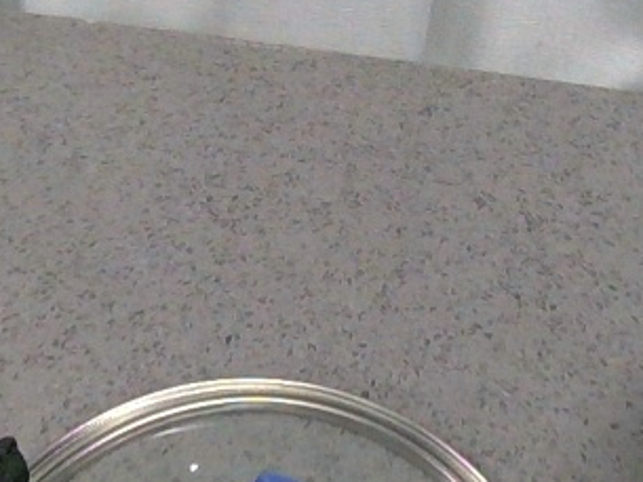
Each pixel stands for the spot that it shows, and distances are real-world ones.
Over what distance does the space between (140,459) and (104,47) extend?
0.758 feet

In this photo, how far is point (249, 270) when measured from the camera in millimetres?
311

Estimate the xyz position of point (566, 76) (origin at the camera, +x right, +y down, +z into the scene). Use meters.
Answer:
(0.116, -0.077, 0.413)

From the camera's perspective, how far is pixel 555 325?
0.300 metres

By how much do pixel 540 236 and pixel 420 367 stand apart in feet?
0.275

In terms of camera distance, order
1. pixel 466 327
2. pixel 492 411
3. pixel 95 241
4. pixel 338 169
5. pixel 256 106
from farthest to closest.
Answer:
pixel 256 106, pixel 338 169, pixel 95 241, pixel 466 327, pixel 492 411

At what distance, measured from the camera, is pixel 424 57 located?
415 mm

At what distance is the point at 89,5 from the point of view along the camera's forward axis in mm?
425

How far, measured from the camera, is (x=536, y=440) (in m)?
0.264

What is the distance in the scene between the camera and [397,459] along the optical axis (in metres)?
0.255

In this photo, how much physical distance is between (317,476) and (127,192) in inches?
5.86

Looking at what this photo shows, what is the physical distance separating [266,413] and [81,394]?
0.061 metres

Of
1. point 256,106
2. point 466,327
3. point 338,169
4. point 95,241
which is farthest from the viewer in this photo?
point 256,106

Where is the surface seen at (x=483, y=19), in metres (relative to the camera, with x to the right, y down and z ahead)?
(0.075, -0.102, 0.406)

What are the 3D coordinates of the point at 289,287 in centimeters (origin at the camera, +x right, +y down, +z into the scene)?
(-1.2, 1.7, 30.6)

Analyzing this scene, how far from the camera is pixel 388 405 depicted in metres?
0.271

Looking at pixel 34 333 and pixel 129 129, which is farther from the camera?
pixel 129 129

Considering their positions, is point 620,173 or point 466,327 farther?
point 620,173

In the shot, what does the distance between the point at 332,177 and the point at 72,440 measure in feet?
0.515

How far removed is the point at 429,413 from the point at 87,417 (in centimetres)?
10.9

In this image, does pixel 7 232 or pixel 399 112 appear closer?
pixel 7 232

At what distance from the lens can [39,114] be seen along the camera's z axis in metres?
0.372

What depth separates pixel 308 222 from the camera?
1.087ft
